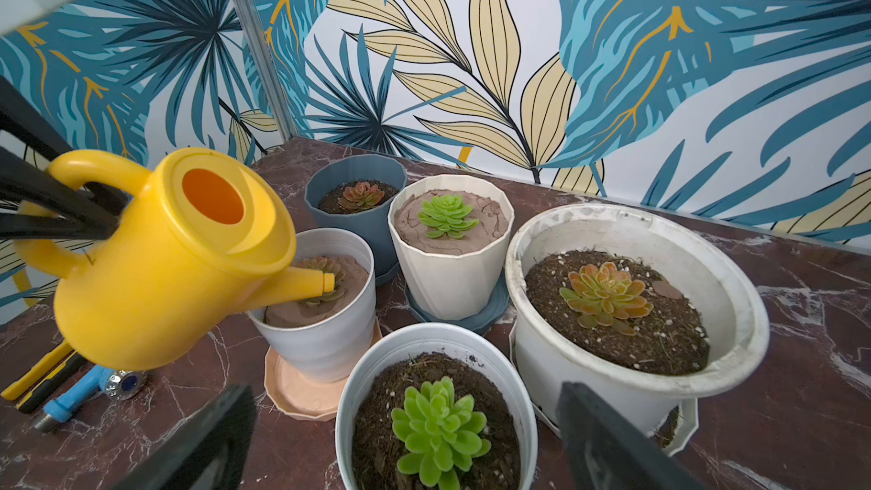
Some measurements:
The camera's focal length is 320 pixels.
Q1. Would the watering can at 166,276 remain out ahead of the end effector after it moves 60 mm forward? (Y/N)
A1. Y.

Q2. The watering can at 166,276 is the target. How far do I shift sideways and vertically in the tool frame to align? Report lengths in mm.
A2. Left: 135 mm and down: 22 mm.

